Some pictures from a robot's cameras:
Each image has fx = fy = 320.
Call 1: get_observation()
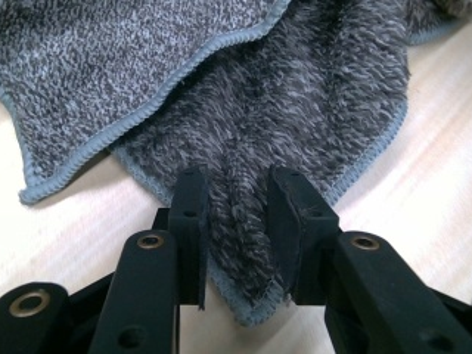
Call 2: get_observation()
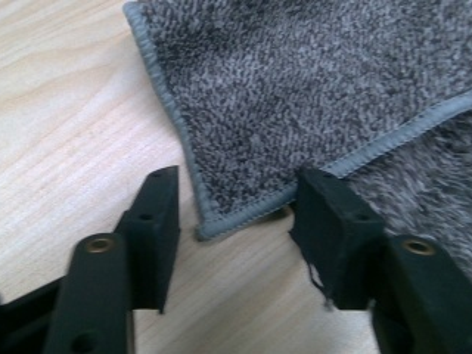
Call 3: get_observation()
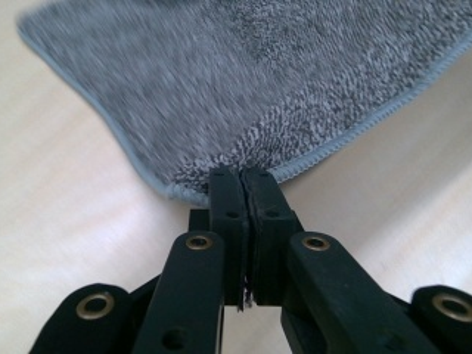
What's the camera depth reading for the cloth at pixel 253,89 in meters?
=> 0.193
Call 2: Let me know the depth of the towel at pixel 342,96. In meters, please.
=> 0.104
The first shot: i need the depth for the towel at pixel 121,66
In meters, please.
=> 0.105
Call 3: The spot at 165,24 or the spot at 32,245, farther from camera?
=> spot at 165,24
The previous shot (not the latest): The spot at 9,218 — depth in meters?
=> 0.107
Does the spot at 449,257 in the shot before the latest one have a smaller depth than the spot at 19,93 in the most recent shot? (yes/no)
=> yes
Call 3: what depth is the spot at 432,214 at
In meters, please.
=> 0.164
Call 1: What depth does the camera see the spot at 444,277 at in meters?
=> 0.108
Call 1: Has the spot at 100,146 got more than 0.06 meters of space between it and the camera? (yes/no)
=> yes
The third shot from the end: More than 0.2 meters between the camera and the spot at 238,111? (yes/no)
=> no
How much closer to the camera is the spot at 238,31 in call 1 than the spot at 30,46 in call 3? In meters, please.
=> 0.128
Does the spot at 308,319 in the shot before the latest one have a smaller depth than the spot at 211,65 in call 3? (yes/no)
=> yes
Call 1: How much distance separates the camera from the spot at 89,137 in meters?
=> 0.098
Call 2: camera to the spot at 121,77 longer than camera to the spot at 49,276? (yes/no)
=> yes
